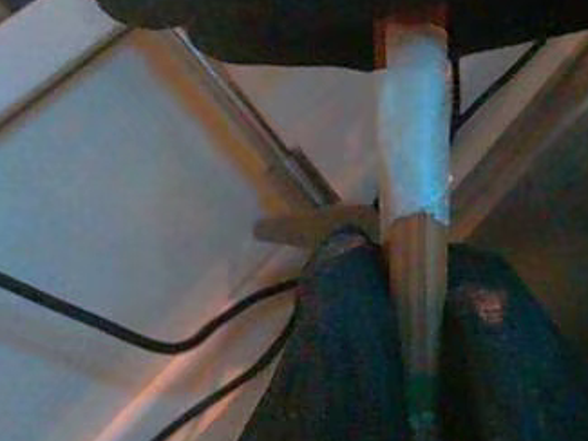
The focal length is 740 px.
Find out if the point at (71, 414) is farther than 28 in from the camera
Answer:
no
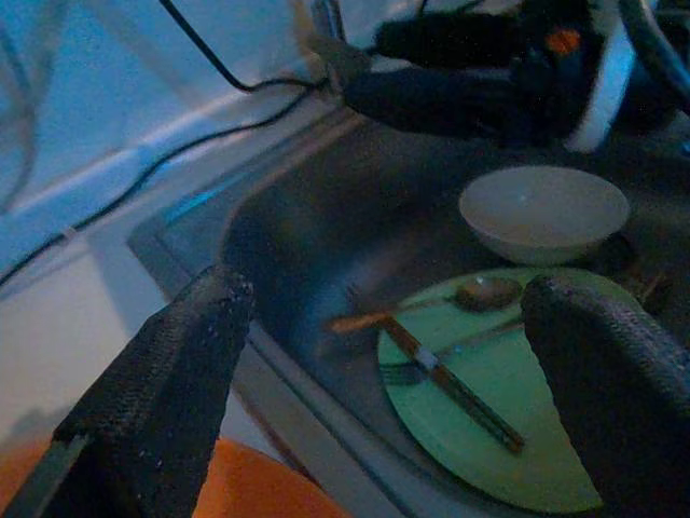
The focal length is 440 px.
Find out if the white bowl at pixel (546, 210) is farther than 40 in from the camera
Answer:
no
